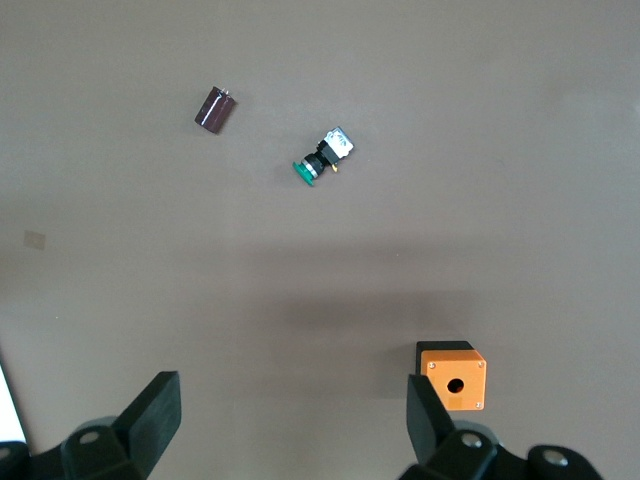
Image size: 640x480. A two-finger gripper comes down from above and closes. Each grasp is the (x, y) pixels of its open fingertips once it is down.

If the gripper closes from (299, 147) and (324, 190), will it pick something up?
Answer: Yes

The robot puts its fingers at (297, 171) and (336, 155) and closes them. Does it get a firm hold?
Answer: No

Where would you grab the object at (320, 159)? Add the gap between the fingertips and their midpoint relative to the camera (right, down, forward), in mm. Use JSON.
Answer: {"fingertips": [[310, 140], [341, 176]], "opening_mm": 62, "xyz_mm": [4, -109, 511]}

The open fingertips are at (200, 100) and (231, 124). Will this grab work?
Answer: Yes

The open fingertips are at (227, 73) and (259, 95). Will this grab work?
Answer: No

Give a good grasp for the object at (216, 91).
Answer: [[199, 100], [233, 122]]

